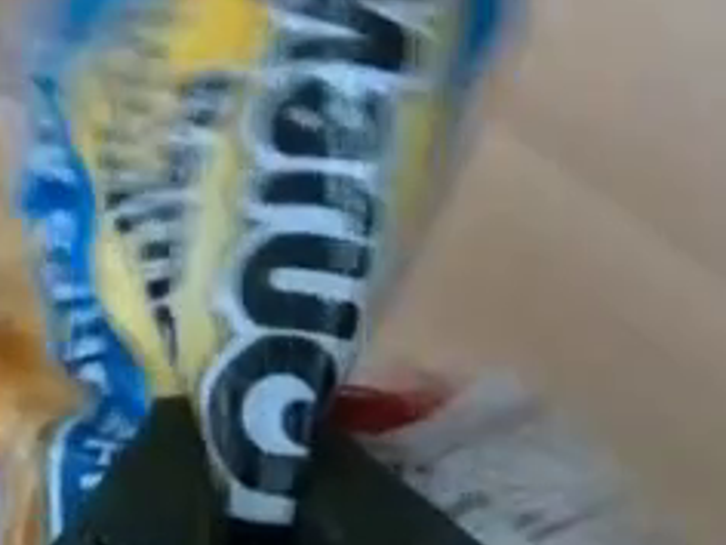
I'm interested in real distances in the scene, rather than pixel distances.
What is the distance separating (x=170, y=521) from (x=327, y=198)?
32mm

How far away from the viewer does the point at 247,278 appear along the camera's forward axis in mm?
89

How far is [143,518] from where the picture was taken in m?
0.07

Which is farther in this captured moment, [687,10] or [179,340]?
[687,10]

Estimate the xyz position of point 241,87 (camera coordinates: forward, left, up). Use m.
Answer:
(0.093, 0.012, 0.017)

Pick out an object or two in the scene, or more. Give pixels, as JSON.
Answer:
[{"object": "dark red packet", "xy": [395, 404]}]

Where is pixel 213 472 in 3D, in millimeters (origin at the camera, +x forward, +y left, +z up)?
(85, 13, -17)

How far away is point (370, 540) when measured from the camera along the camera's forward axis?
2.89 inches

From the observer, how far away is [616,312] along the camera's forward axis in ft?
0.78

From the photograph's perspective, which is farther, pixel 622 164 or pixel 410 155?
pixel 622 164

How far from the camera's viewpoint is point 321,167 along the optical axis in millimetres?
91

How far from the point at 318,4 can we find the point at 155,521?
0.05 metres

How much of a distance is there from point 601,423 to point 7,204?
164 millimetres

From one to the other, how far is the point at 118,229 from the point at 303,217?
2.0 cm

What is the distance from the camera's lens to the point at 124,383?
0.10m

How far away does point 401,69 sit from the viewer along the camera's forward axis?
0.304 ft

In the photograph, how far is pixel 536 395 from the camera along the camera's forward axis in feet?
0.80

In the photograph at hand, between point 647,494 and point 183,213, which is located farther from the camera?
point 647,494
